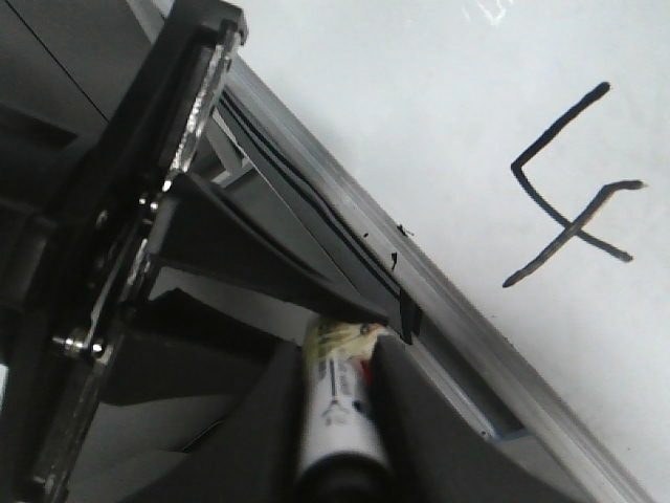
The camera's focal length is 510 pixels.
Input: For the log: distance between pixel x=407, y=68 and pixel x=432, y=149, in inches? Just the number.
Output: 1.5
Input: Give me the depth of pixel x=407, y=68. Answer in inches. Just the number.
Output: 8.9
Input: Does pixel x=574, y=165 lie beyond 14 in of the camera? Answer yes or no.
Output: No
Input: pixel x=398, y=276 further from lens than pixel x=2, y=17
Answer yes or no.
Output: No
Input: In this picture, how far from the camera is pixel x=229, y=57, in inches? Just the number.
Output: 6.0
Input: Judging by depth only, is pixel x=343, y=369 nearer to the viewer than pixel x=432, y=149? Answer yes or no.
Output: Yes
Input: Estimate how far pixel x=343, y=369 lies from pixel x=398, y=276 in the physical scene. Answer in inches. Just the number.
Output: 5.5
